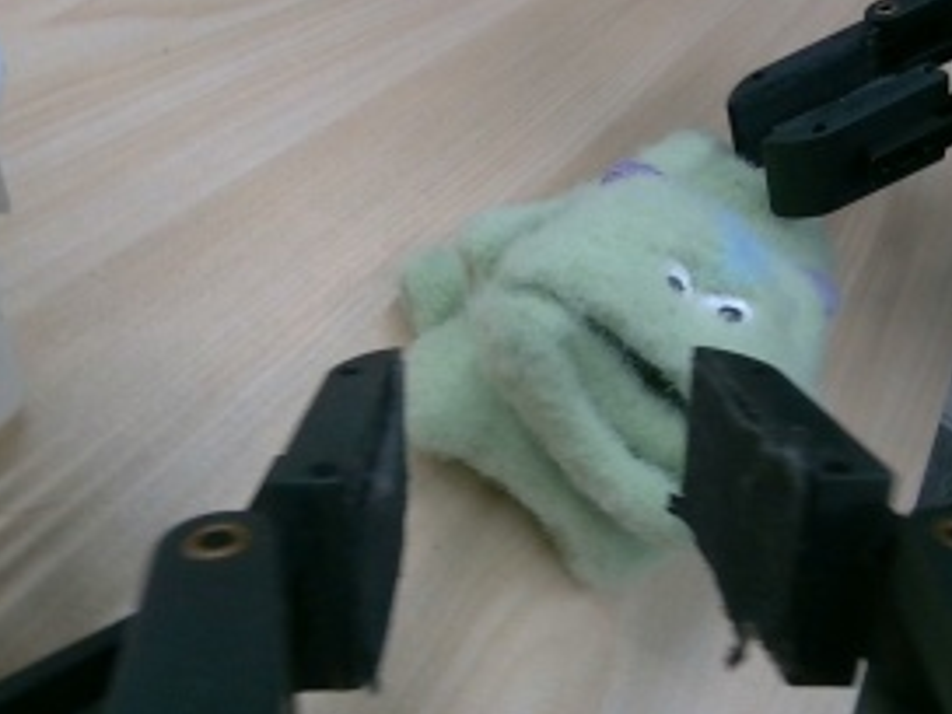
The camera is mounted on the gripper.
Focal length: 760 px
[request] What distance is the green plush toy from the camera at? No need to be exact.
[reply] Roughly 14 centimeters from the viewpoint.
